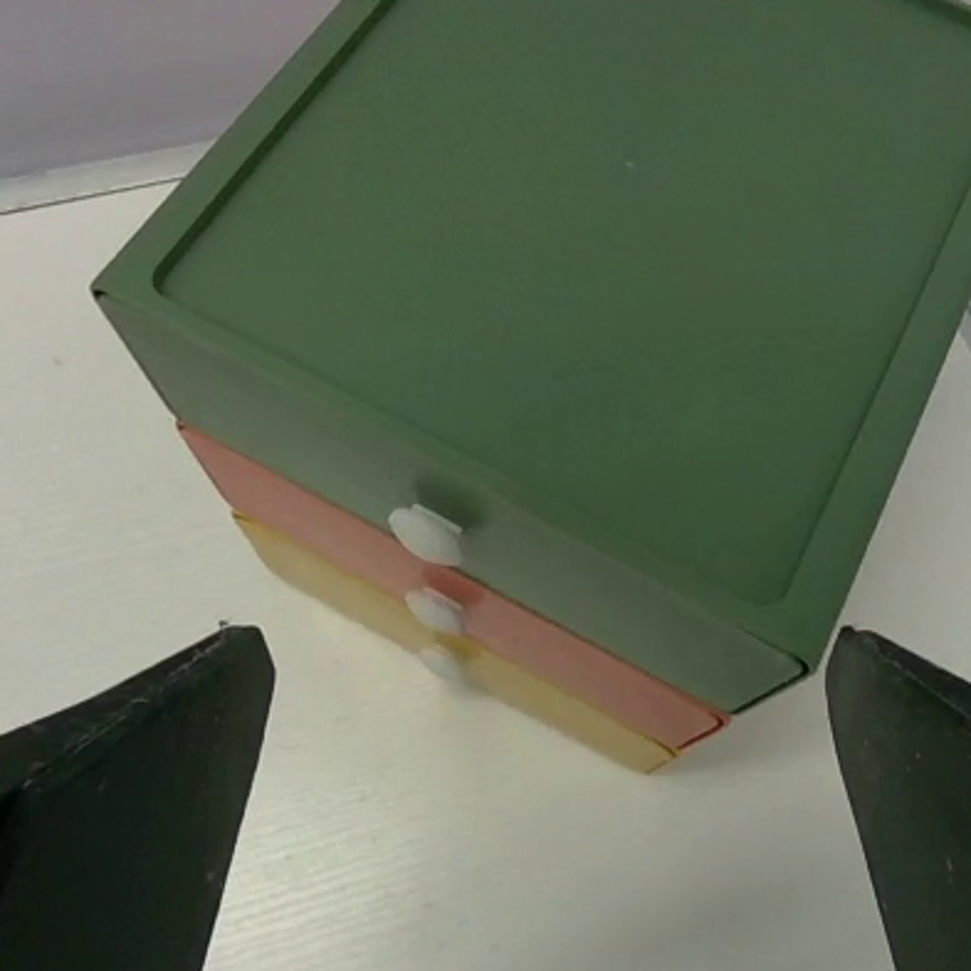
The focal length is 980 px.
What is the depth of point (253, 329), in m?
0.23
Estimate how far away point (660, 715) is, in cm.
30.0
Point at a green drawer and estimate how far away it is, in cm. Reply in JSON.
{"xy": [586, 253], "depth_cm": 24.0}
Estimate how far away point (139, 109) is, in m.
0.49
